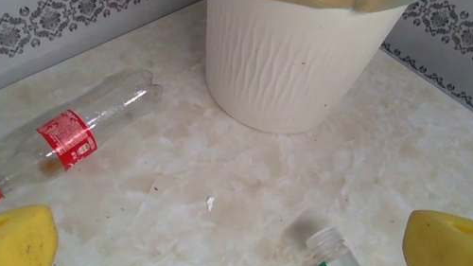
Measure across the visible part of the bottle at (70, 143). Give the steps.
Physical size ≈ 6.0 cm
Opposite edges: (54, 116), (80, 159)
Apparent size = √((80 − 54)² + (159 − 116)²) = 50 px
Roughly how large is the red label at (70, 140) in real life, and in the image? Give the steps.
Physical size ≈ 5.7 cm
Opposite edges: (54, 118), (83, 157)
Apparent size = √((83 − 54)² + (157 − 118)²) = 49 px
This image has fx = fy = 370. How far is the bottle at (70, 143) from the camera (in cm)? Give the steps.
Distance = focal length × physical size / apparent size = 370 × 6.0 / 50 = 44.4 cm
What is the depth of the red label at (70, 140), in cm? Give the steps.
Distance = focal length × physical size / apparent size = 370 × 5.7 / 49 = 43.0 cm
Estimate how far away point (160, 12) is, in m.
0.694
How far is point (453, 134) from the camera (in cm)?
58.5
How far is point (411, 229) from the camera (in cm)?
9.2
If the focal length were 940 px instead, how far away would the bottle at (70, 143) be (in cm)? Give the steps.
Distance = focal length × physical size / apparent size = 940 × 6.0 / 50 = 112.8 cm
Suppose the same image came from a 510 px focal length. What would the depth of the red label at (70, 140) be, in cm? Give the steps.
Distance = focal length × physical size / apparent size = 510 × 5.7 / 49 = 59.3 cm
